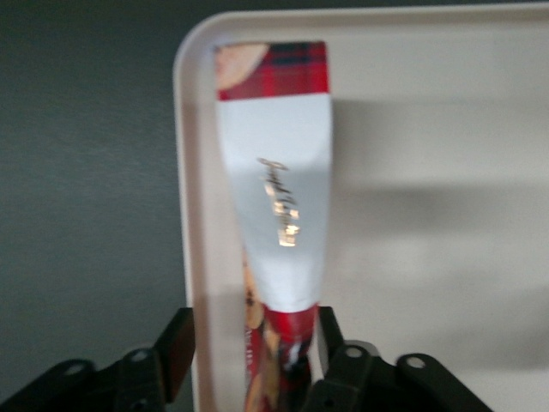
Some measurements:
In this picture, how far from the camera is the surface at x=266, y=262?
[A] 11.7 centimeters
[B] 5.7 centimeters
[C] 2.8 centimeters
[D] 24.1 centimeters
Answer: A
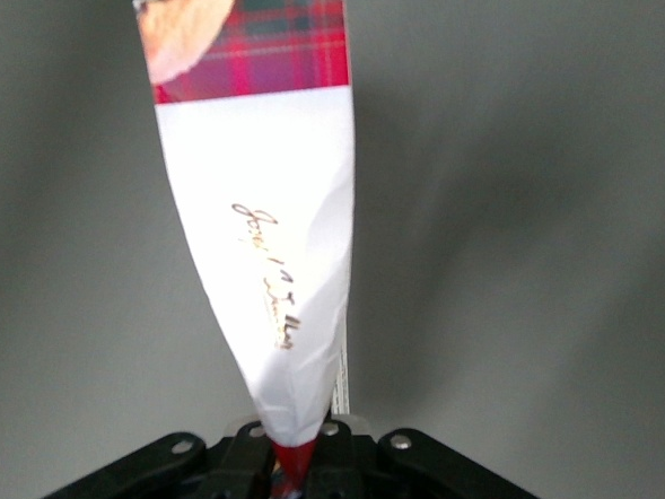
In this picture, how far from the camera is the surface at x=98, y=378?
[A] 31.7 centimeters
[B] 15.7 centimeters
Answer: A
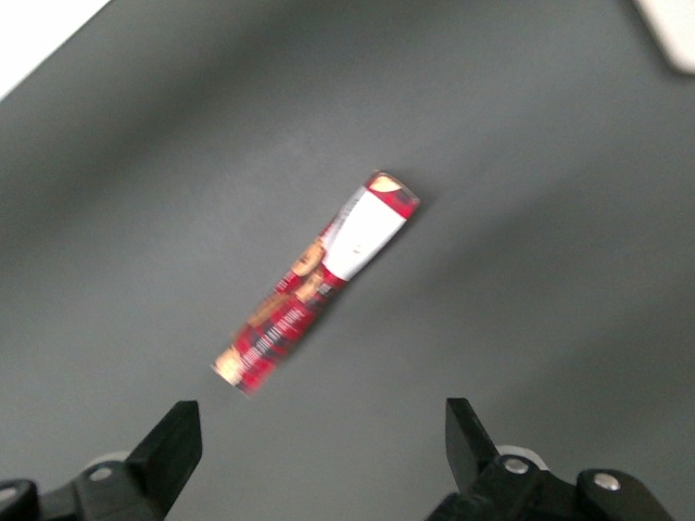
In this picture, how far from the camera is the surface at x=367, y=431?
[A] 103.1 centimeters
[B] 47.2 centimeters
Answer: B
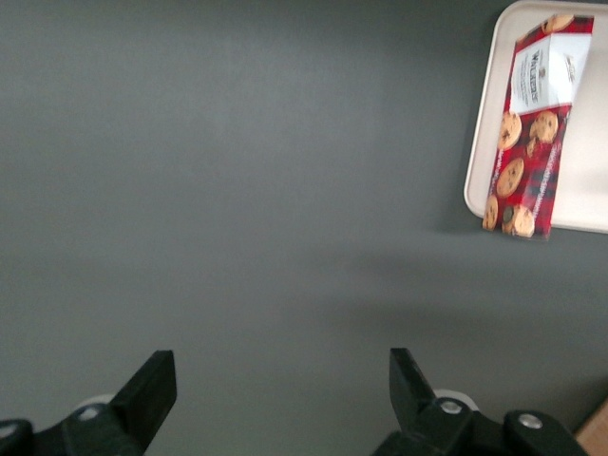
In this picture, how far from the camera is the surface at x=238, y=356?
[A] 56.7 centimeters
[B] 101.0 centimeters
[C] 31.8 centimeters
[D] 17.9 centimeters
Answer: A
